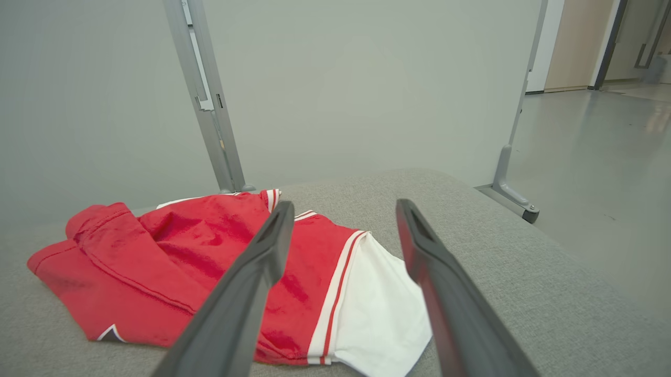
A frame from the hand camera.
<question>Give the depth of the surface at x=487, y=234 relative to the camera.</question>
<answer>0.332 m</answer>
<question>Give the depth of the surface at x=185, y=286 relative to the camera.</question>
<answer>0.236 m</answer>
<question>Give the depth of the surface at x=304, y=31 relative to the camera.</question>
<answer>0.642 m</answer>
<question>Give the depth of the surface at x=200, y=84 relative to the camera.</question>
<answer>0.634 m</answer>
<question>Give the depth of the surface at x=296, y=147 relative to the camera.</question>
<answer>0.768 m</answer>
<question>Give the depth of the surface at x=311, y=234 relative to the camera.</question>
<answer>0.313 m</answer>
